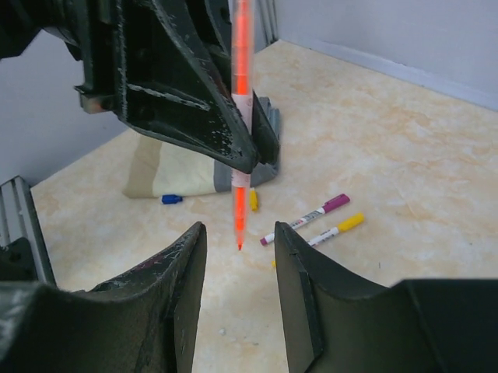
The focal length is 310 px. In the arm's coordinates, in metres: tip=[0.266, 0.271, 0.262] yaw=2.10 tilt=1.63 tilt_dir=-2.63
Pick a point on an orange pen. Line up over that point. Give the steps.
Orange pen: at (243, 27)
Spot straight below the gripper: (289, 363)
Offset right in the image ≈ 0.016 m, ignoring height (the point only appears left of the landing spot because of the viewpoint)
Offset up in the image ≈ 0.052 m
Image right, in the arm's axes = (cos(yaw), sin(yaw)) = (cos(2.10), sin(2.10)) = (-0.505, 0.863)
Image up, in the arm's axes = (-sin(yaw), cos(yaw)) = (-0.863, -0.505)
Move = offset right * image right + offset up * image up = 0.016 * (-0.505, 0.863) + 0.052 * (-0.863, -0.505) = (-0.053, -0.012) m
New position = tip + move = (0.266, 0.271) + (-0.053, -0.012) = (0.213, 0.259) m
Length of the move = sqrt((-0.053)^2 + (-0.012)^2) = 0.054 m
Lined up before the move (within 0.02 m)? 0.054 >= 0.02, so no
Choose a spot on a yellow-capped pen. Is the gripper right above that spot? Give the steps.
Yellow-capped pen: at (356, 219)
Spot straight below the gripper: (289, 363)
Offset right in the image ≈ 0.107 m
Offset up in the image ≈ 0.162 m
Image right, in the arm's axes = (cos(yaw), sin(yaw)) = (cos(2.10), sin(2.10)) = (-0.505, 0.863)
Image up, in the arm's axes = (-sin(yaw), cos(yaw)) = (-0.863, -0.505)
Move = offset right * image right + offset up * image up = 0.107 * (-0.505, 0.863) + 0.162 * (-0.863, -0.505) = (-0.194, 0.011) m
New position = tip + move = (0.266, 0.271) + (-0.194, 0.011) = (0.072, 0.282) m
Length of the move = sqrt((-0.194)^2 + 0.011^2) = 0.194 m
Lined up (within 0.02 m)? 0.194 >= 0.02, so no
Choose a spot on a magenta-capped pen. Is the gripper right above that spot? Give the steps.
Magenta-capped pen: at (341, 200)
Spot straight below the gripper: (289, 363)
Offset right in the image ≈ 0.095 m
Offset up in the image ≈ 0.197 m
Image right, in the arm's axes = (cos(yaw), sin(yaw)) = (cos(2.10), sin(2.10)) = (-0.505, 0.863)
Image up, in the arm's axes = (-sin(yaw), cos(yaw)) = (-0.863, -0.505)
Move = offset right * image right + offset up * image up = 0.095 * (-0.505, 0.863) + 0.197 * (-0.863, -0.505) = (-0.218, -0.018) m
New position = tip + move = (0.266, 0.271) + (-0.218, -0.018) = (0.048, 0.253) m
Length of the move = sqrt((-0.218)^2 + (-0.018)^2) = 0.219 m
Lined up (within 0.02 m)? 0.219 >= 0.02, so no
